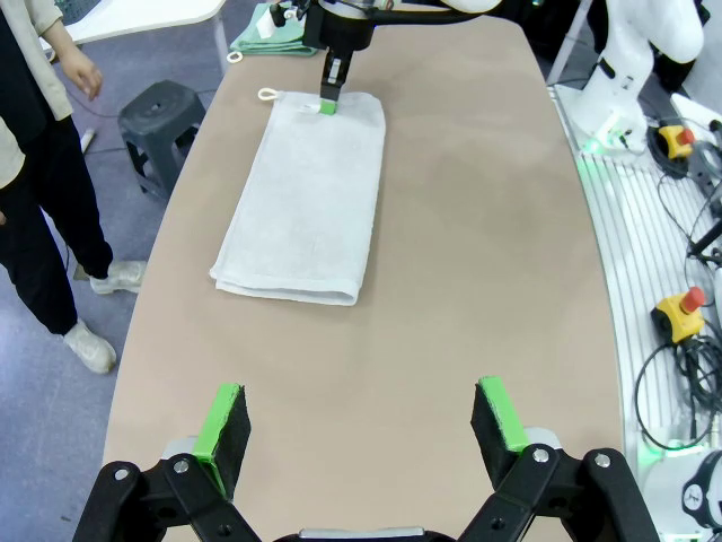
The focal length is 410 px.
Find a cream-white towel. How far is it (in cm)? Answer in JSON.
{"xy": [297, 242], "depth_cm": 49.0}
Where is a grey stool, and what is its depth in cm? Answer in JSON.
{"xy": [159, 123], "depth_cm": 122.4}
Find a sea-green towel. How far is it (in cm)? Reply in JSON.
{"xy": [284, 42], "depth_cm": 66.7}
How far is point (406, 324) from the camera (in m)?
0.450
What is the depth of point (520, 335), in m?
0.448
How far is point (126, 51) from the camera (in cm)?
217.6
